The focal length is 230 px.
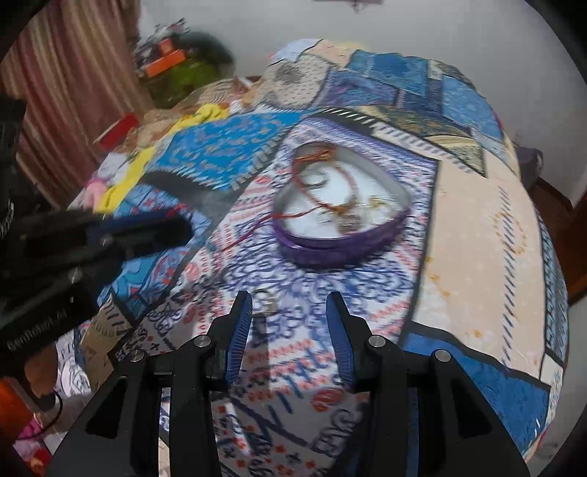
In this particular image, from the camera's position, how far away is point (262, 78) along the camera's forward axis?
581 millimetres

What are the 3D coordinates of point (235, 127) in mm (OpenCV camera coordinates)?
(-71, -161, 285)

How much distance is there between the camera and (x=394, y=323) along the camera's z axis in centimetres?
11.7

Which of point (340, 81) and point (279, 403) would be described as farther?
point (340, 81)

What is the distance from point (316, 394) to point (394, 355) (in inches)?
2.25

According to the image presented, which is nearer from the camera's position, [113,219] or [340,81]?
[113,219]

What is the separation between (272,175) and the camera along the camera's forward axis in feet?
0.720

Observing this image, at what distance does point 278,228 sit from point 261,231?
4.2 centimetres

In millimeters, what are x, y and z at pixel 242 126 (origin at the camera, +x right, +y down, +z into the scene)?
(-61, -164, 286)

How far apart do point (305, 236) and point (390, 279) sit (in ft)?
0.210

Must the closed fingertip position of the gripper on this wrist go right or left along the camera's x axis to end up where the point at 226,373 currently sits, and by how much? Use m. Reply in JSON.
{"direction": "left", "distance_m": 0.021}

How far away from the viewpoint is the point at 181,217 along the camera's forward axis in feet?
0.365

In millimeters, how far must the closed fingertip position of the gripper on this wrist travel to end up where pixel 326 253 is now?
39

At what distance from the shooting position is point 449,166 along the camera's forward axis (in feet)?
0.655

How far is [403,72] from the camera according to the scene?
479mm

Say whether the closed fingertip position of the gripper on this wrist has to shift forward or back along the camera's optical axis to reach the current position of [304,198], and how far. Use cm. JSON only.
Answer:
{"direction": "forward", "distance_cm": 3.0}

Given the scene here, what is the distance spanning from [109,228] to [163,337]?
89mm

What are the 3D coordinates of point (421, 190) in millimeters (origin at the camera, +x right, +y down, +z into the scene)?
(131, -50, 187)

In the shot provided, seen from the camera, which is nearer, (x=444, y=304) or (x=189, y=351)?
(x=189, y=351)

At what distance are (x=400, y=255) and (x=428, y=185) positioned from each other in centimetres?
9.8

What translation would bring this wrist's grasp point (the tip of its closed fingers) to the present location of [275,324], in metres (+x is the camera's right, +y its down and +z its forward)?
(-0.008, 0.014, 0.004)

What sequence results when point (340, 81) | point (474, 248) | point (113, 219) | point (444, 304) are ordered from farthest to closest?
point (340, 81)
point (474, 248)
point (444, 304)
point (113, 219)

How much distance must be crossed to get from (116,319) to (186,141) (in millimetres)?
256

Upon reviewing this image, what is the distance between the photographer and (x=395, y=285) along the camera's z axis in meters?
0.132

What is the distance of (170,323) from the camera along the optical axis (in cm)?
14.6

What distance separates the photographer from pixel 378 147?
221 mm

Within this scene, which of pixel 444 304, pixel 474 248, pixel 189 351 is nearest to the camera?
pixel 189 351
